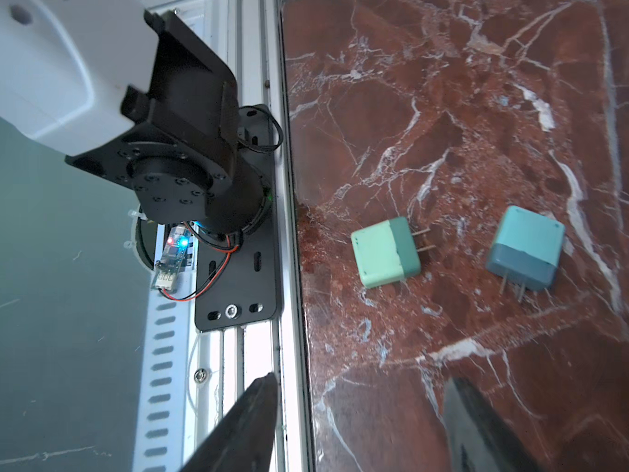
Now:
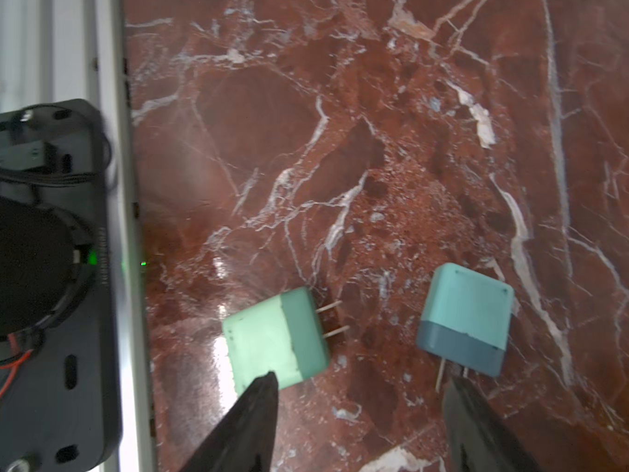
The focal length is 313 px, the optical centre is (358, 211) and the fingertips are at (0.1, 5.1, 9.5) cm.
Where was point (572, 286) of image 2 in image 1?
[622, 236]
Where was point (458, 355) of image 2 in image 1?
[517, 267]
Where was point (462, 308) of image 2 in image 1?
[521, 234]
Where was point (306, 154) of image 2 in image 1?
[404, 137]
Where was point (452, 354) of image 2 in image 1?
[513, 266]
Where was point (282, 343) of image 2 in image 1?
[390, 248]
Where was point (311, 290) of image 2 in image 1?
[408, 222]
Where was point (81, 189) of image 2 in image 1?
[264, 157]
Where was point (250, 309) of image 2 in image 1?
[368, 227]
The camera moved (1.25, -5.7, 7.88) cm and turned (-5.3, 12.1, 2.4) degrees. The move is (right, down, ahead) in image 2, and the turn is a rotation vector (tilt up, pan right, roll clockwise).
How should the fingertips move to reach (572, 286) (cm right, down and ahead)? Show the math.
Same point in image 1: (622, 236)
Lens distortion: small
Corrected for the turn = (622, 236) rotated by (5.3, -12.1, -2.4) degrees = (525, 197)
Parallax in y = 197 - 286 = -89 px
Pixels from centre = 197 - 211 = -14 px
Depth = (focal length * move down - pixels from centre * move ahead) / parallax = (313 * (-5.7) - (-14) * 7.88) / (-89) = (-1784.1 - (-110.32)) / (-89) = -1673.78 / (-89) = 18.8 cm
Right of the camera: about 12.9 cm
Down from the camera: about 4.2 cm
From the fingertips = (right, down, depth) - fingertips = (12.9, 4.2, 18.8) - (0.1, 5.1, 9.5) = (12.8, -0.9, 9.3) cm
Between the fingers? no
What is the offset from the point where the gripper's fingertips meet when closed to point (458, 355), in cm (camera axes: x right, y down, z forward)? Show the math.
Same point in image 1: (517, 267)
Lens distortion: small
Corrected for the turn = (517, 267) rotated by (5.3, -12.1, -2.4) degrees = (441, 229)
Parallax in y = 229 - 355 = -126 px
Pixels from centre = 229 - 211 = 18 px
Depth = (focal length * move down - pixels from centre * move ahead) / parallax = (313 * (-5.7) - 18 * 7.88) / (-126) = (-1784.1 - 141.84) / (-126) = -1925.94 / (-126) = 15.3 cm
Right of the camera: about 4.9 cm
Down from the camera: about 6.5 cm
From the fingertips = (right, down, depth) - fingertips = (4.9, 6.5, 15.3) - (0.1, 5.1, 9.5) = (4.8, 1.4, 5.8) cm
Between the fingers? no
